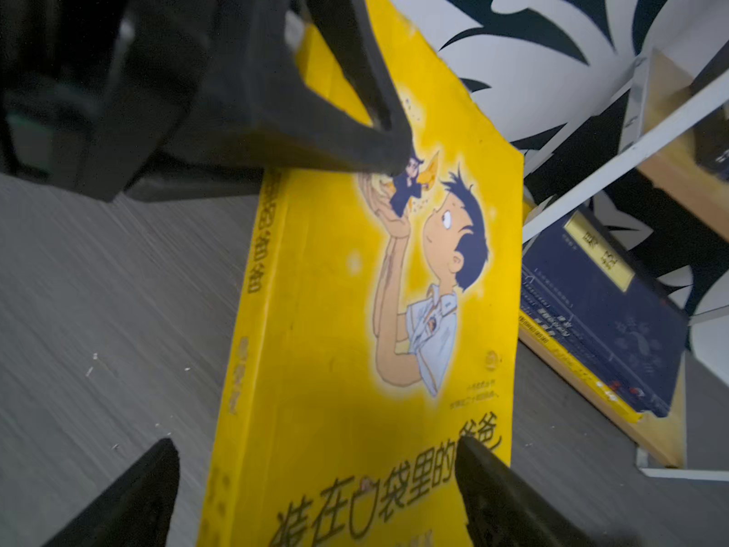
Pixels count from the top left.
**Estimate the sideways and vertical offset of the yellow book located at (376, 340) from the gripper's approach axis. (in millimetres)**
right by 21 mm; up by 21 mm

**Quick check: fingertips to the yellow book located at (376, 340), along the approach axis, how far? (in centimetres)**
2.3 cm

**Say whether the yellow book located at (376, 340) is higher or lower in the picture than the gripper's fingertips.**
higher

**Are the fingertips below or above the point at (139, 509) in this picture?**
above

